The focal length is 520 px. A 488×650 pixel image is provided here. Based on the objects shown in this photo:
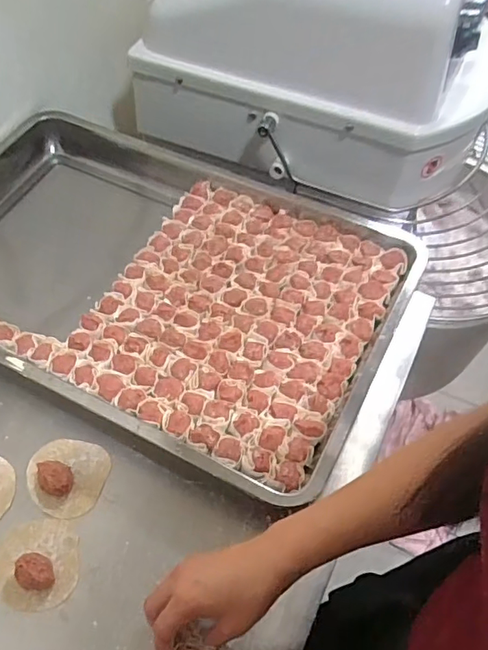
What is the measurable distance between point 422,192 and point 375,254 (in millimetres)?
268

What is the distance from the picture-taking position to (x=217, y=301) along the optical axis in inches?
24.23

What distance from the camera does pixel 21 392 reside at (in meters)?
0.558

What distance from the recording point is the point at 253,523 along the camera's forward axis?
48.8 centimetres

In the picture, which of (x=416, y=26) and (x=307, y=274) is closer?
(x=307, y=274)

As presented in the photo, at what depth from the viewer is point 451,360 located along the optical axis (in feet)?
3.351

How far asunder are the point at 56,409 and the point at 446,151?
650 millimetres

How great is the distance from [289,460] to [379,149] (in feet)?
1.620

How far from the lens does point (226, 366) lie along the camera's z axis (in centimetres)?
56.1

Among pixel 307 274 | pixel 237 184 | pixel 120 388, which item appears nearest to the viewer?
pixel 120 388

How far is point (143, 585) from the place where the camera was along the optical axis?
44.0 centimetres

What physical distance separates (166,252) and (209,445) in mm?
272

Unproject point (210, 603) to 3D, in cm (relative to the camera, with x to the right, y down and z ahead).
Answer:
(-2.5, 21.1, 36.2)

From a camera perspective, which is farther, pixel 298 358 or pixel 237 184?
pixel 237 184

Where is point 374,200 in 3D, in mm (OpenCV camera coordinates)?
(191, -179, 852)

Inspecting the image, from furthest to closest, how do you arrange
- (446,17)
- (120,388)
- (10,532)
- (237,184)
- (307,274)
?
(446,17) → (237,184) → (307,274) → (120,388) → (10,532)

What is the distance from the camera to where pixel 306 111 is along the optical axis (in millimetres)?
791

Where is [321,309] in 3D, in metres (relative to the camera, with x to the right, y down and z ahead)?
(0.086, -0.013, 0.620)

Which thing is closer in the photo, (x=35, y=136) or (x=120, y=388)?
(x=120, y=388)

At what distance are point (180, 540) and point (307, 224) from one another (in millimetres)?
425

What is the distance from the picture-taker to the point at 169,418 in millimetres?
516

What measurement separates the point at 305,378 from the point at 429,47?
590mm

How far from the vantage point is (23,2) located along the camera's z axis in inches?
32.02
